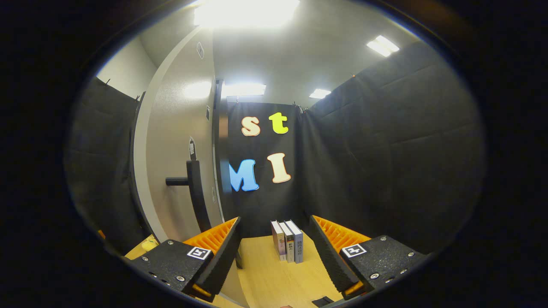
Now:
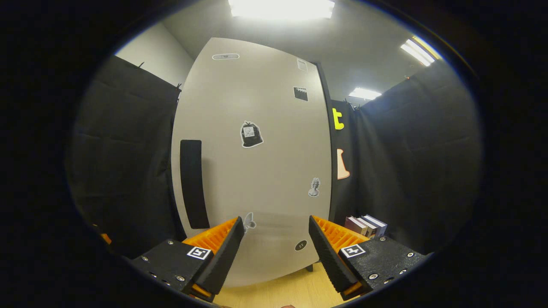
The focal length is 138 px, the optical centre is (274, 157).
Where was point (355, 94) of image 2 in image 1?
[315, 95]
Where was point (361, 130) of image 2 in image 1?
[306, 133]
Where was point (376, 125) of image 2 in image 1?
[321, 127]
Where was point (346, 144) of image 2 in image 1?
[289, 148]
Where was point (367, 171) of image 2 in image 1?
[310, 174]
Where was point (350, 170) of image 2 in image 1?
[292, 173]
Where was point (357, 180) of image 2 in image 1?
[300, 183]
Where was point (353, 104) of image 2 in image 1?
[302, 107]
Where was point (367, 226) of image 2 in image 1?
[284, 232]
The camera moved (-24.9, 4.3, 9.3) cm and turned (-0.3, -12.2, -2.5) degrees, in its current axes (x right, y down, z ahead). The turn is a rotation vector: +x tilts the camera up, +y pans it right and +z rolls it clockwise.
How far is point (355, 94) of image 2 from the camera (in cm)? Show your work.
Same point in image 1: (315, 95)
Lens distortion: too large to triangulate
Depth by eye ≈ 247.0 cm
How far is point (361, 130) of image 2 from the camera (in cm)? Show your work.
Same point in image 1: (306, 133)
Lens distortion: too large to triangulate
Depth by eye ≈ 112.7 cm
